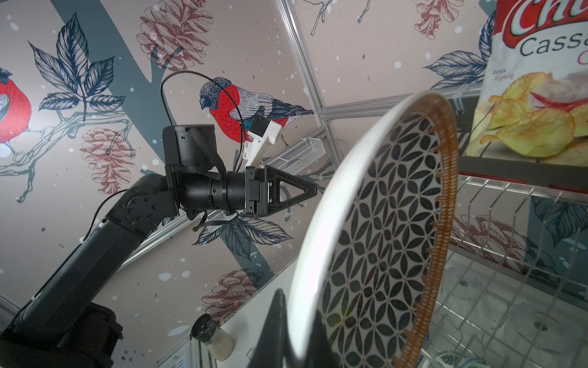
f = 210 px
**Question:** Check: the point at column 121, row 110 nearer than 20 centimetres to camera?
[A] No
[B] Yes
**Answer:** [A] No

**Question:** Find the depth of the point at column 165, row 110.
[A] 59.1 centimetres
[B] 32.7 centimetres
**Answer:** [A] 59.1 centimetres

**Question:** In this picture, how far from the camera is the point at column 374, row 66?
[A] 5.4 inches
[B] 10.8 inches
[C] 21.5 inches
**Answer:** [C] 21.5 inches

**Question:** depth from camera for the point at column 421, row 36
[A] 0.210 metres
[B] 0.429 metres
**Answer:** [B] 0.429 metres

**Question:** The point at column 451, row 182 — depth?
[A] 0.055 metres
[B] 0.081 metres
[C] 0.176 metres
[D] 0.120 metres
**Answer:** [C] 0.176 metres

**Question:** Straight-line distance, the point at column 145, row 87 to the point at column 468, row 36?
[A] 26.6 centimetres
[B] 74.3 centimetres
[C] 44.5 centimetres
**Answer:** [B] 74.3 centimetres

